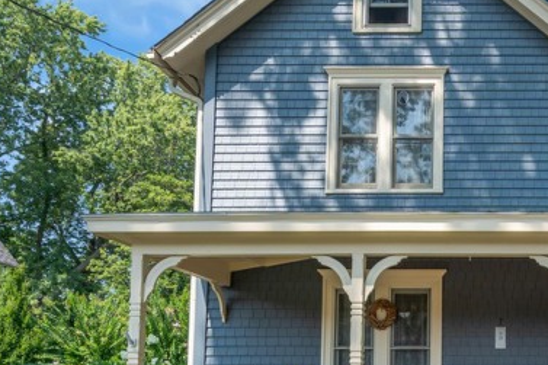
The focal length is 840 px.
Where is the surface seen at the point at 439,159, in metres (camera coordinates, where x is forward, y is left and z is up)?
(11.46, -2.28, 0.32)

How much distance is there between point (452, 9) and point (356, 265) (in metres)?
4.67

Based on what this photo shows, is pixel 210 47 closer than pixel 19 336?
Yes

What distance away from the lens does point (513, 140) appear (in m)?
11.4

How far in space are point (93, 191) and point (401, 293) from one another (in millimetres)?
26609

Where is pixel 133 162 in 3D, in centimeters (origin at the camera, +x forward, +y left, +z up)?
(3354, 536, 73)

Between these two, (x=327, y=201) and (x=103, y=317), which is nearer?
(x=327, y=201)

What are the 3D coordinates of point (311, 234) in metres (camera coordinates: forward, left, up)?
(9.37, -0.43, -0.58)

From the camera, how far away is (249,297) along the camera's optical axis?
11.7 metres

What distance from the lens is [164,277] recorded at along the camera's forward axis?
28.4 m

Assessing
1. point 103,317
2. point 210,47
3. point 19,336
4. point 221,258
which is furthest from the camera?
point 19,336

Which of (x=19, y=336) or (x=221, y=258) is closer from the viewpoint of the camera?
(x=221, y=258)

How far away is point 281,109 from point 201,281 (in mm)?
2666

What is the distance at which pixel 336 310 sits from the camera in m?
11.5

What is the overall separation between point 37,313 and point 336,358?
2079 cm

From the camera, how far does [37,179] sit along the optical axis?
34.5m

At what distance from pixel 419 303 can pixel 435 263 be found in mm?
599

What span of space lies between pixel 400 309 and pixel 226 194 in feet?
9.58

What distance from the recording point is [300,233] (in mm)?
9313

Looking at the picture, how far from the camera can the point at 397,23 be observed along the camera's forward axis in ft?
39.9

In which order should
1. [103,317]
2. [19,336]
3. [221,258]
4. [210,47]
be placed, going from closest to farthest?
[221,258], [210,47], [103,317], [19,336]

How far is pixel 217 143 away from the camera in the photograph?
12119 millimetres

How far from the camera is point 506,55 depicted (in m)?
11.7
